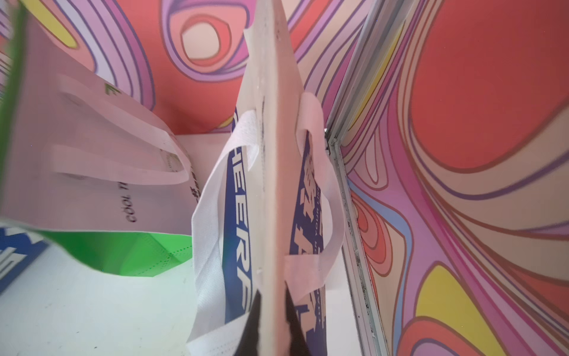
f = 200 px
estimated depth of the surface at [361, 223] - 38.9 cm
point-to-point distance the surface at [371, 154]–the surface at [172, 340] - 41.8 cm
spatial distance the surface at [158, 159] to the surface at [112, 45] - 20.6 cm
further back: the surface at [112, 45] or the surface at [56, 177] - The surface at [112, 45]
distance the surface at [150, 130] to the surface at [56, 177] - 14.3 cm
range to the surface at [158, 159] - 26.9 cm
